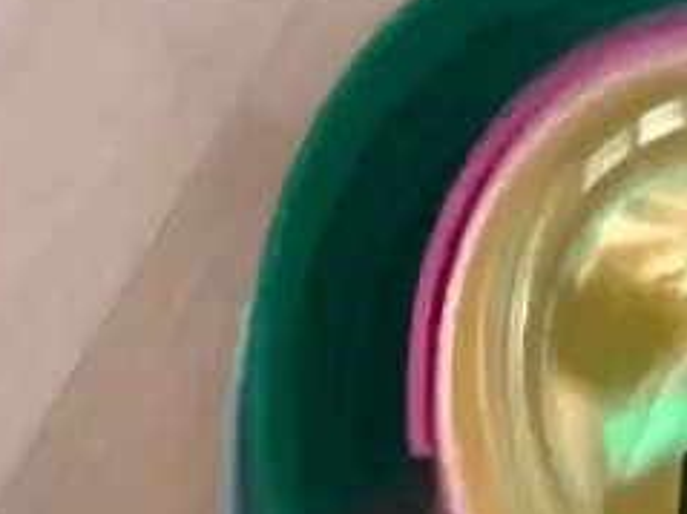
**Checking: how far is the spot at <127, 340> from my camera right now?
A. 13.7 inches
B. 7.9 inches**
B. 7.9 inches

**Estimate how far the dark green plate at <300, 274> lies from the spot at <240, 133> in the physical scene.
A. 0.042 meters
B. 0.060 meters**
B. 0.060 meters

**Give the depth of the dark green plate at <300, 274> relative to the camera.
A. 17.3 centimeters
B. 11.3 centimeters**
A. 17.3 centimeters

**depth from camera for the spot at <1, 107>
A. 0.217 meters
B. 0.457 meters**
A. 0.217 meters

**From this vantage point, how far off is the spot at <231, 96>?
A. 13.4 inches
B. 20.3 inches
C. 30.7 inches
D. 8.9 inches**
D. 8.9 inches

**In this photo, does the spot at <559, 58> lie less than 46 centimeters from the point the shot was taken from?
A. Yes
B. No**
A. Yes

